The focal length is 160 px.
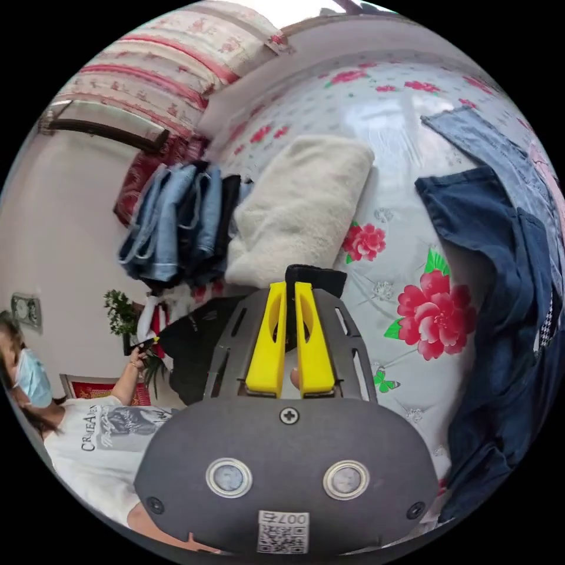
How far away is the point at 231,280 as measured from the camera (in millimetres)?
385

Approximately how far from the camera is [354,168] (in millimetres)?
245

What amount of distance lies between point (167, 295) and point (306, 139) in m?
1.166

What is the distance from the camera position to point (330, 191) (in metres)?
0.245

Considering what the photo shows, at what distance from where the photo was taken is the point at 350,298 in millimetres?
293

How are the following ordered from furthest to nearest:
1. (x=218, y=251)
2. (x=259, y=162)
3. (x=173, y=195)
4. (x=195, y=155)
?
(x=195, y=155)
(x=259, y=162)
(x=218, y=251)
(x=173, y=195)

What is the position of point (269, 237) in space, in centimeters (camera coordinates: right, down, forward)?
(-2.5, -8.9, 28.5)

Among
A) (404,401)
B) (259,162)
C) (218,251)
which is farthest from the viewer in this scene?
(259,162)

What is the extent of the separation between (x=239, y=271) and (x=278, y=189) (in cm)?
19.2

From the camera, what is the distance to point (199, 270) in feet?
1.563

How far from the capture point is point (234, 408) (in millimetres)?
46

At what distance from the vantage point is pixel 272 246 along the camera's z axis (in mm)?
273

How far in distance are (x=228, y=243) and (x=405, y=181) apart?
1.424 ft

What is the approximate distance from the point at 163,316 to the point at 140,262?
0.852 metres

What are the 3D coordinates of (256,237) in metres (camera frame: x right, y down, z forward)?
(-0.057, -0.102, 0.326)

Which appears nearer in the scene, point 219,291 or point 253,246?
point 253,246

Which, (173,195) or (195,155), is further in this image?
(195,155)

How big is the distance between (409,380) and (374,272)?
7.91 inches

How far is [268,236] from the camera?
0.289m

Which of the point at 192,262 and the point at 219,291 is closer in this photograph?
the point at 192,262

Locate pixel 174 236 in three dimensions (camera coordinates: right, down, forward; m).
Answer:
(-0.222, -0.104, 0.283)

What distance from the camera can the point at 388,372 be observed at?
0.228 meters

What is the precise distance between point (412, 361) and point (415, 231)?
0.745 ft
